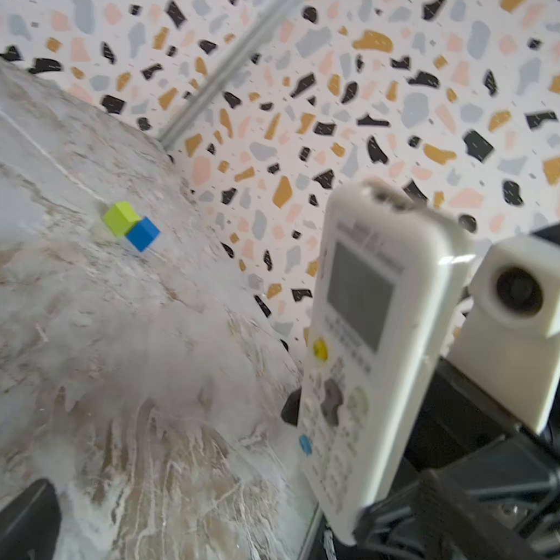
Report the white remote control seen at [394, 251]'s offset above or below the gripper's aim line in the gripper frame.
5 centimetres up

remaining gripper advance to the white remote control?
3 centimetres

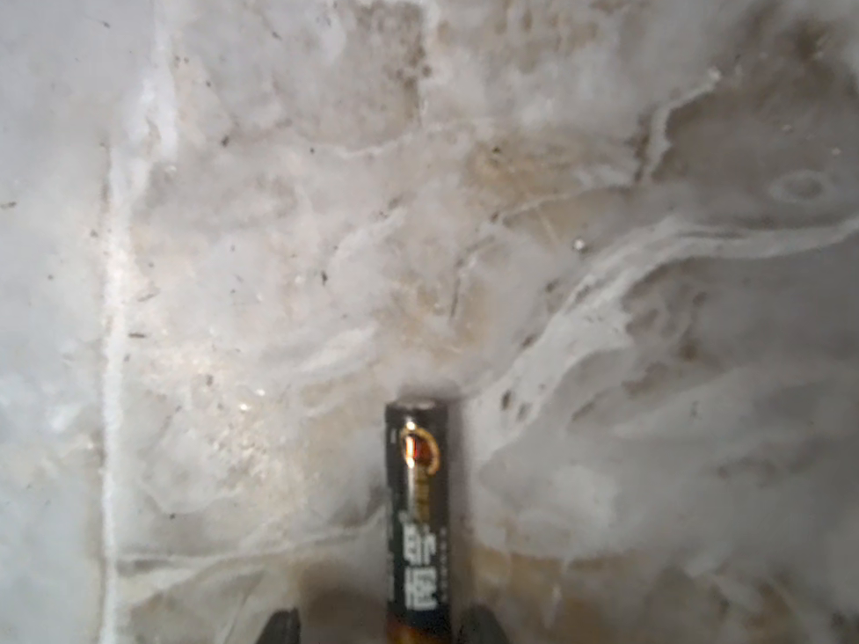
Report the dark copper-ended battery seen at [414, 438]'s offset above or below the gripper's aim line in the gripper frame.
3 centimetres up

